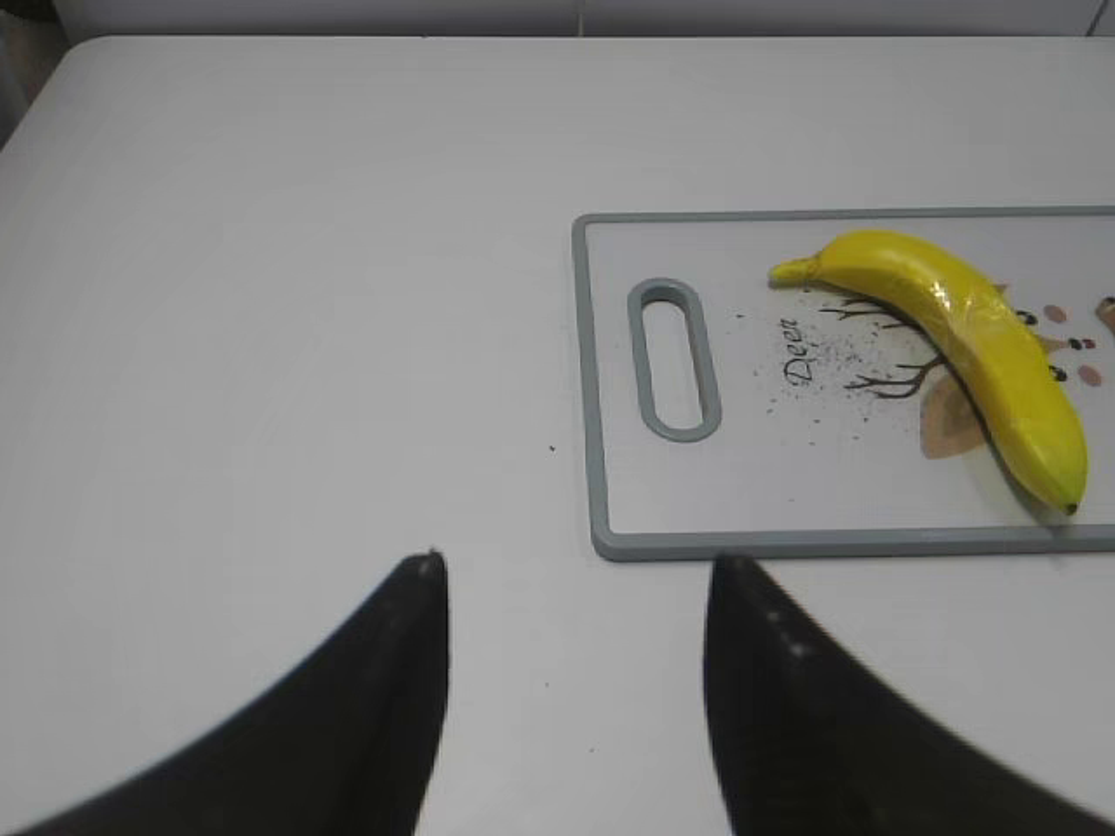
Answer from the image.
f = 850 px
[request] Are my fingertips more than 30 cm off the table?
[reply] No
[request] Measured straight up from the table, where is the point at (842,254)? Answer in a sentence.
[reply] It's 2.8 cm up.
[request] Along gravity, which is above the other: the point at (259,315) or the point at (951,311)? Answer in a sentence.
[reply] The point at (951,311) is higher.
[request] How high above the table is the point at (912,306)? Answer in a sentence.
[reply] It's 2.0 cm up.
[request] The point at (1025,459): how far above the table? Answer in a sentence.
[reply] It's 2.6 cm up.
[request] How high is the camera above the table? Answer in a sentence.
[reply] The camera is at 33.2 cm.
